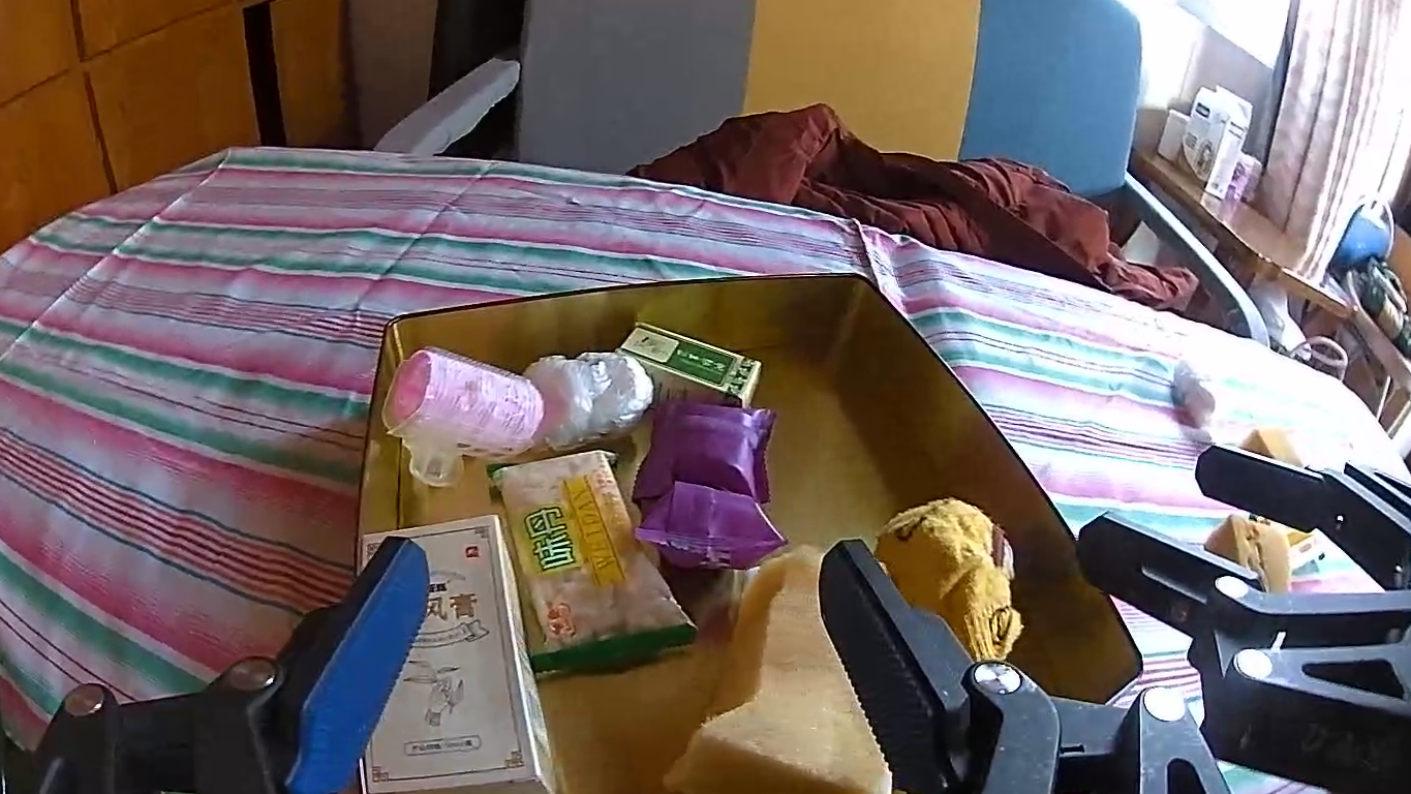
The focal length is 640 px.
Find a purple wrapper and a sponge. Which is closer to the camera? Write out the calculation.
Purple wrapper: pixel (697, 524), depth ≈ 23.4 cm
Sponge: pixel (783, 749), depth ≈ 13.8 cm
Comparison: 13.8 < 23.4
Closer to the camera: sponge
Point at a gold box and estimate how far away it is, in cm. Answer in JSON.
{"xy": [881, 431], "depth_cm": 33.6}
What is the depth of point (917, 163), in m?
0.63
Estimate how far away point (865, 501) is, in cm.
29.8
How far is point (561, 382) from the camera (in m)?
0.30
